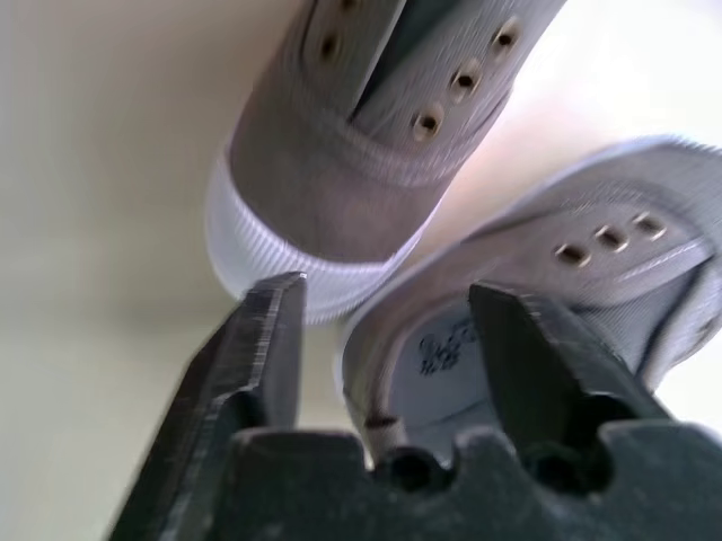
Prompt: depth of point (584, 239)
In centimetres, please.
Response: around 12.5cm

Prompt: What's the distance to point (668, 229) from the camera position in centimetres?
Response: around 12.0cm

Prompt: Which is farther out, point (253, 166) or point (148, 286)?
Response: point (148, 286)

Prompt: In three-dimensional space, how far apart are point (668, 229) and point (584, 239) in centimetres?
Response: around 2.1cm

Prompt: What is the direct line distance between point (200, 287) and point (18, 148) in centimetres?
Response: around 8.1cm

Prompt: What's the depth of point (18, 148) in this frame in centimetres?
Response: around 15.4cm

